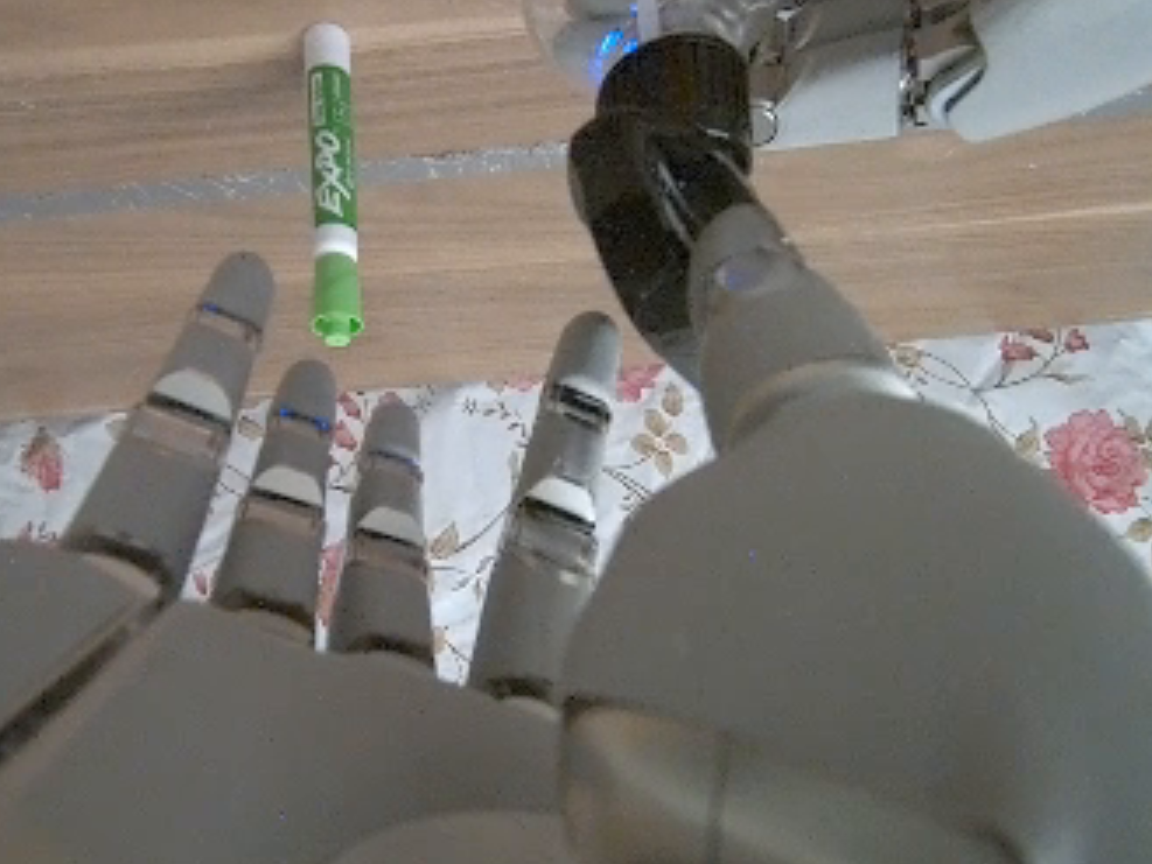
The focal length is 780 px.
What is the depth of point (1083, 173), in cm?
44.7
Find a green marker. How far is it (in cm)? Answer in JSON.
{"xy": [330, 190], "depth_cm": 28.1}
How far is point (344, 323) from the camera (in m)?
0.275
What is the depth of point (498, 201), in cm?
41.5
